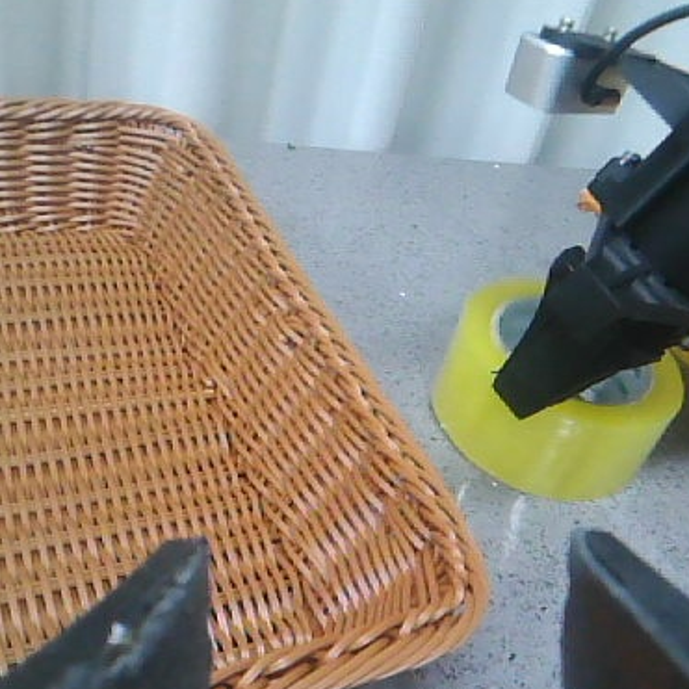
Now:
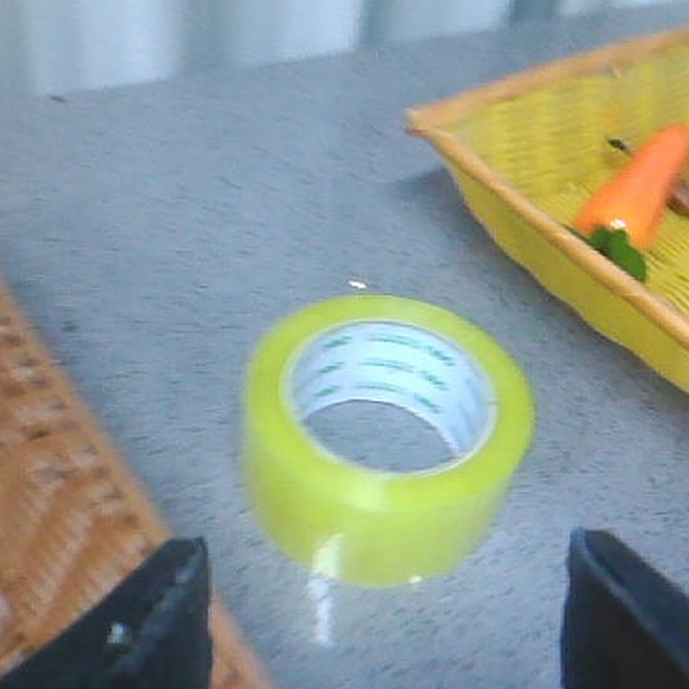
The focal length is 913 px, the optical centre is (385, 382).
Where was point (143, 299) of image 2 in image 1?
[344, 288]
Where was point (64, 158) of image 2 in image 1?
[294, 186]
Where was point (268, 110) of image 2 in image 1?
[456, 190]
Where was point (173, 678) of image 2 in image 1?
on the gripper
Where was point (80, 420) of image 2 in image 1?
[320, 308]
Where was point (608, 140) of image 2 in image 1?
out of view
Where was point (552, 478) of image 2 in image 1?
[667, 490]
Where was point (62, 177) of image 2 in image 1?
[291, 197]
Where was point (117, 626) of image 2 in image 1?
on the gripper
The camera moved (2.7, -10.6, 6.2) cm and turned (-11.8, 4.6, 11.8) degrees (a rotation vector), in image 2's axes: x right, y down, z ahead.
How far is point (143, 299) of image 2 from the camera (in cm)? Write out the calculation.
Same point in image 1: (344, 288)
Lens distortion: small
Without the rotation = (344, 288) rotated by (11.8, -4.6, -11.8) degrees = (228, 110)
Parallax in y = 110 − 299 = -189 px
Pixels from centre = 110 − 382 = -272 px
Depth = (focal length × move down − pixels from centre × move ahead) / parallax = (913 × (-10.6) − (-272) × 6.2) / (-189) = (-9677.8 − (-1686.4)) / (-189) = -7991.4 / (-189) = 42.3 cm
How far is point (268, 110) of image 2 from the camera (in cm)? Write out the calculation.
Same point in image 1: (456, 190)
Lens distortion: small
Without the rotation = (456, 190) rotated by (11.8, -4.6, -11.8) degrees = (321, -20)
Parallax in y = -20 − 110 = -130 px
Pixels from centre = -20 − 382 = -402 px
Depth = (focal length × move down − pixels from centre × move ahead) / parallax = (913 × (-10.6) − (-402) × 6.2) / (-130) = (-9677.8 − (-2492.4)) / (-130) = -7185.4 / (-130) = 55.3 cm
